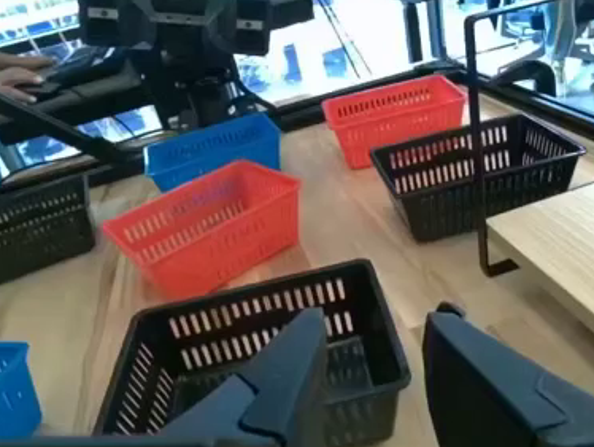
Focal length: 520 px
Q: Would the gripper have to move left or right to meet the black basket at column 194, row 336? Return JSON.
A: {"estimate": "left"}
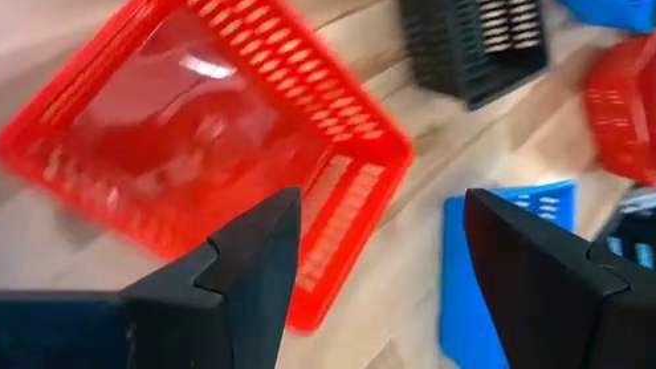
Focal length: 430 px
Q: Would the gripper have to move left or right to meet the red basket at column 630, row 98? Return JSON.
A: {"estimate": "right"}
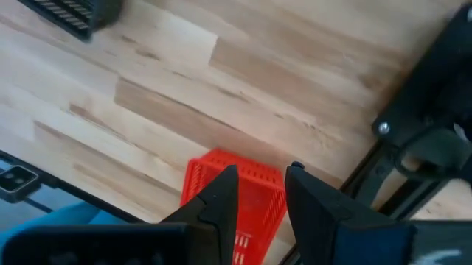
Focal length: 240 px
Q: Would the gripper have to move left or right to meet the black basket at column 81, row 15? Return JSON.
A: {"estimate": "left"}
